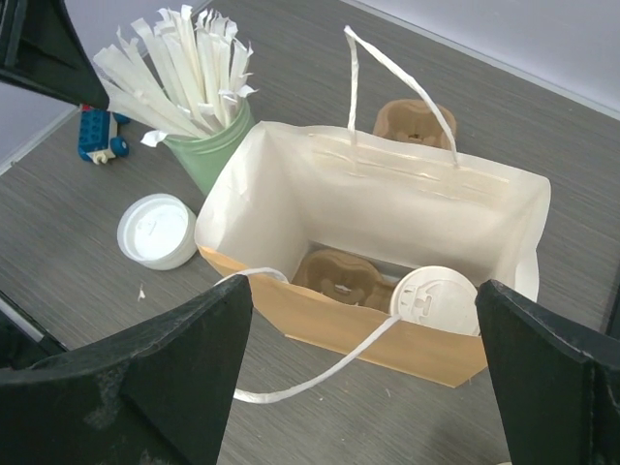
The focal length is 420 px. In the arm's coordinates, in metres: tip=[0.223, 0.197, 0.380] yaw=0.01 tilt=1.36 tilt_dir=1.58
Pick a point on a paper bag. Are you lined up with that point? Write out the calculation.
Paper bag: pixel (412, 205)
Where the gripper would land if it went straight down: (377, 405)
Error right in the image ≈ 0.034 m
Error up in the image ≈ 0.141 m
Image right, in the arm's axes = (cos(yaw), sin(yaw)) = (cos(0.01), sin(0.01)) = (1.000, 0.010)
Image up, in the arm's axes = (-sin(yaw), cos(yaw)) = (-0.010, 1.000)
Move = error right × image right + error up × image up = 0.034 × (1.000, 0.010) + 0.141 × (-0.010, 1.000) = (0.033, 0.141) m
Target = tip + move = (0.223, 0.197) + (0.033, 0.141) = (0.256, 0.338) m
Length of the move = √(0.033² + 0.141²) = 0.145 m
Lined up (within 0.02 m)? 0.145 ≥ 0.02, so no
